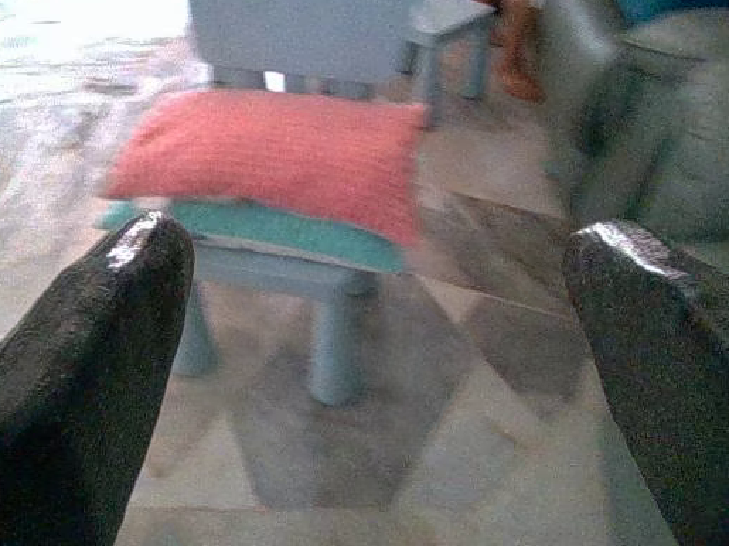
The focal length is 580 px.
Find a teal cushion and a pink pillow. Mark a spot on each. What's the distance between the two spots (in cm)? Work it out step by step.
Teal cushion: pixel (249, 221), depth ~ 81.2 cm
Pink pillow: pixel (309, 156), depth ~ 77.0 cm
Gap in the image plane ~ 12.3 cm
Depth gap = 81.2 - 77.0 = 4.2 cm
Straight-line distance = sqrt(gap in the image plane**2 + depth gap**2) = sqrt(12.3**2 + 4.2**2) = 13.0 cm
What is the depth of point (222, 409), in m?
0.970
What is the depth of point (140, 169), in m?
0.792
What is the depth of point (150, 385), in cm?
8.3
